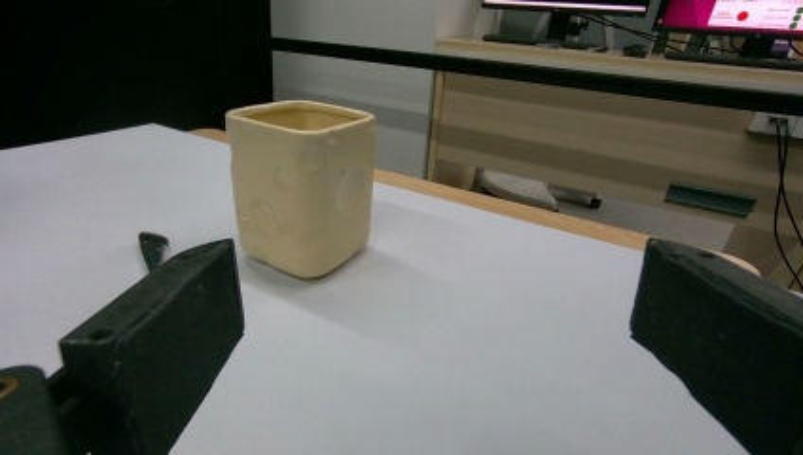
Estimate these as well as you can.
(1) Am I right that the cup seen at (302, 184) is wider than 5.5 inches? Return JSON.
Solution: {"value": false}
